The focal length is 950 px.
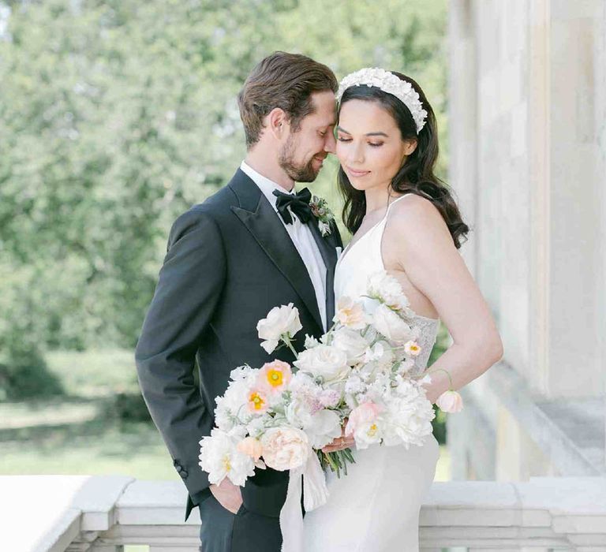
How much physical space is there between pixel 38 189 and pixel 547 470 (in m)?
12.5

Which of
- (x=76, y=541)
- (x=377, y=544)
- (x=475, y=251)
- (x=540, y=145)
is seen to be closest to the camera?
(x=377, y=544)

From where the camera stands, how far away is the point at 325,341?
208 cm

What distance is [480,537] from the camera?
2764mm

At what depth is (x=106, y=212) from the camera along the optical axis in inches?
637

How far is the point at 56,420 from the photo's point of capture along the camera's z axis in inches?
802

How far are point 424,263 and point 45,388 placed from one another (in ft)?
68.0

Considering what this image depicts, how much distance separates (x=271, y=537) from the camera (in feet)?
7.60

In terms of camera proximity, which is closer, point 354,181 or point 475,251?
point 354,181

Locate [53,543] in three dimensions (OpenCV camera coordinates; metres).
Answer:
(-0.64, 0.69, 2.44)

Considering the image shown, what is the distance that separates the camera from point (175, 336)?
236cm

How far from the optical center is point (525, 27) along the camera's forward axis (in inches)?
212

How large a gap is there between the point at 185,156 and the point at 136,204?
1.40m

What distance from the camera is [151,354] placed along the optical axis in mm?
2371

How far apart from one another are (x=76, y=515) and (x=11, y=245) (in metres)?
14.7

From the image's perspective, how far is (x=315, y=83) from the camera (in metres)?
2.61

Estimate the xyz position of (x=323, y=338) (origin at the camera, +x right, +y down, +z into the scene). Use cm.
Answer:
(5, 14, 208)

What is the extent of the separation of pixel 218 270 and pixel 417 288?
0.50 m

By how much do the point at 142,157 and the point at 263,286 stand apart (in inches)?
531

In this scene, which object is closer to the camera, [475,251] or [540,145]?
[540,145]

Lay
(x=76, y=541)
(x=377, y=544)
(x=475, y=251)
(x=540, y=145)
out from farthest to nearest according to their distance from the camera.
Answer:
(x=475, y=251), (x=540, y=145), (x=76, y=541), (x=377, y=544)

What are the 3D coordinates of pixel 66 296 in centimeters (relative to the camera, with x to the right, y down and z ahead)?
(-414, 37, 1659)

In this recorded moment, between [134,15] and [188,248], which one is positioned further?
[134,15]
